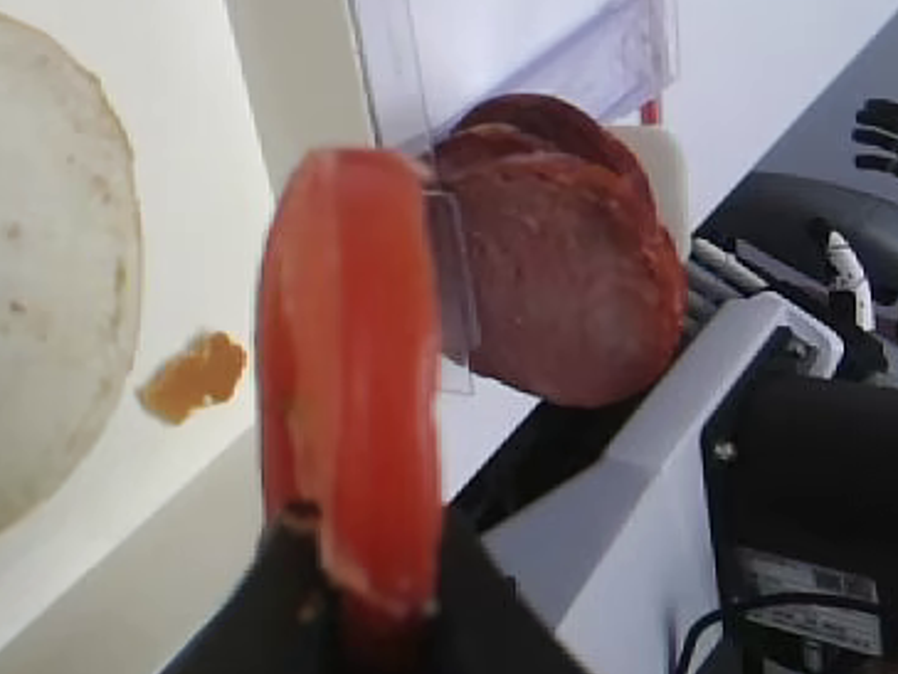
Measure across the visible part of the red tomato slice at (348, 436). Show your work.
True span ≈ 3.6 cm
Edge pixels: (345, 151), (351, 595)
Span in the image = √((351 - 345)² + (595 - 151)²) = 444 px
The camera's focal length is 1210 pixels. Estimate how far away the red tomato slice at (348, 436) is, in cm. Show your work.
Depth = focal length · true span / span in the image = 1210 · 3.6 / 444 = 9.8 cm
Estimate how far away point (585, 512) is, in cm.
41.5
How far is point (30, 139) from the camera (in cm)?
18.9
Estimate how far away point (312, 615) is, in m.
0.093
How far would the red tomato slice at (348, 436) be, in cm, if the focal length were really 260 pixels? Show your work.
Depth = focal length · true span / span in the image = 260 · 3.6 / 444 = 2.1 cm
